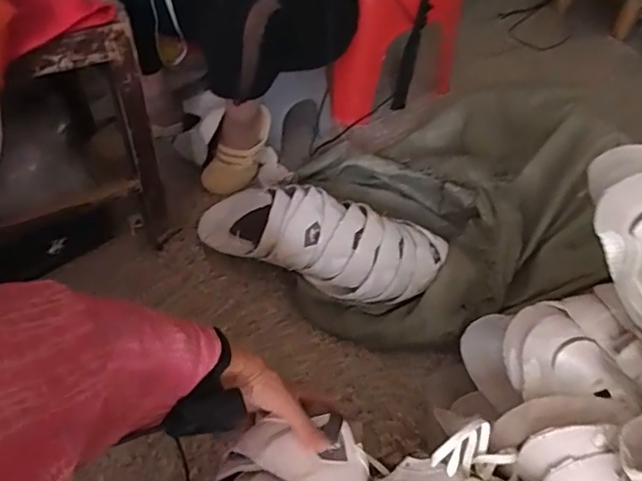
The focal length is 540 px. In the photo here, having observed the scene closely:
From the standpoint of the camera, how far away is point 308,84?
1.15m

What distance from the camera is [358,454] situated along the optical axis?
537 mm

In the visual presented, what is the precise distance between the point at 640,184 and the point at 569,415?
24.4 cm

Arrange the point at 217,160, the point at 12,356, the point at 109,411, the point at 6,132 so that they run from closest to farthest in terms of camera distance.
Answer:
the point at 12,356 < the point at 109,411 < the point at 6,132 < the point at 217,160

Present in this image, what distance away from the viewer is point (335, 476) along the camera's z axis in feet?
1.69

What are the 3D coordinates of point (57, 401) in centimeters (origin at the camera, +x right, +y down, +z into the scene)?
(-13.9, 8.5, 28.4)

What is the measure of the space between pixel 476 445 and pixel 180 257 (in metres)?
0.68

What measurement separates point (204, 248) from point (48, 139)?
0.33 m

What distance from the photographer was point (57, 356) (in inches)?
11.80

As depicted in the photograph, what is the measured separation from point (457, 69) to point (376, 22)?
0.40 meters

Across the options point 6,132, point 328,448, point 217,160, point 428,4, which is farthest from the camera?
point 428,4

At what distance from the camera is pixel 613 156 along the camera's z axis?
0.54 m

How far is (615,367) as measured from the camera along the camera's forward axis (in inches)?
22.12

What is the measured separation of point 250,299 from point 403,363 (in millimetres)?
302

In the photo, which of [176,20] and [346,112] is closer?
[176,20]

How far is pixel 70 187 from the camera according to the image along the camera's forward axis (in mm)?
918

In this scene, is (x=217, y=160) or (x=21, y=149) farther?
(x=217, y=160)

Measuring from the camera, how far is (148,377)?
39.4cm

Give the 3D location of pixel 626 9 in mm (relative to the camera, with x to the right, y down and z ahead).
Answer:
(973, -737, 1716)

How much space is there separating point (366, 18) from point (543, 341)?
0.89 metres

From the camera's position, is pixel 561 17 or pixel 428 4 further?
pixel 561 17

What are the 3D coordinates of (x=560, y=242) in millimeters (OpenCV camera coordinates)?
(428, 4, 964)

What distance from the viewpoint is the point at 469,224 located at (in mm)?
1070
